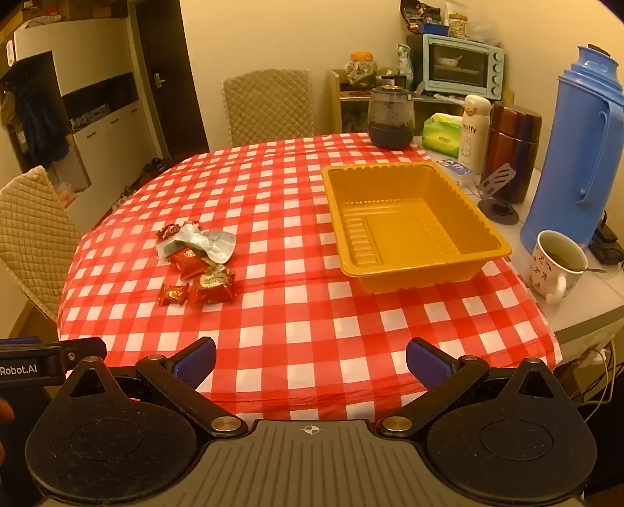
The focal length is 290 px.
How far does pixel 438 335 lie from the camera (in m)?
0.303

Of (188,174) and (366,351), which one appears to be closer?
(366,351)

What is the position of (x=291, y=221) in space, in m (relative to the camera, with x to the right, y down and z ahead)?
(-0.033, -0.081, 0.491)

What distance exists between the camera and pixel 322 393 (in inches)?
10.67

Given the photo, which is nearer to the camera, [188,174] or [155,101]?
[188,174]

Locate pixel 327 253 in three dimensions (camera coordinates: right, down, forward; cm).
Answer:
(2.4, -2.3, 42.3)

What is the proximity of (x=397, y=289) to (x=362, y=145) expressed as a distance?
1.726 ft

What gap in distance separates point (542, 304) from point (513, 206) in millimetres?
273

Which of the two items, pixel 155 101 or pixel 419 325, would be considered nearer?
pixel 419 325

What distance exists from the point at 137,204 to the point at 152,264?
29.0 cm

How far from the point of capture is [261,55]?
1.228 m

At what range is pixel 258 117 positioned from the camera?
126.4cm

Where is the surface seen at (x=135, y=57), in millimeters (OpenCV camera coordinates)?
(-1894, -2296, 2094)

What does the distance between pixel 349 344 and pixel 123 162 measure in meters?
2.955

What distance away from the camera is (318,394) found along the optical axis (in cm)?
27.1

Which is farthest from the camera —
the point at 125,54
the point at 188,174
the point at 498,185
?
the point at 125,54

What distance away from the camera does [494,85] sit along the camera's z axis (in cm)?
102.6

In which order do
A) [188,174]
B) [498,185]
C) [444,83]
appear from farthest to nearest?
[444,83] → [188,174] → [498,185]

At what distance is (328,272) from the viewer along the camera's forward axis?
0.394 m

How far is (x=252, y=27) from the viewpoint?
1113mm

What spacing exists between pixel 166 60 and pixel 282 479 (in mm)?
3611

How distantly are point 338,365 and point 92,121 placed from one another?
2.995 metres

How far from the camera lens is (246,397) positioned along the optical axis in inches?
10.76
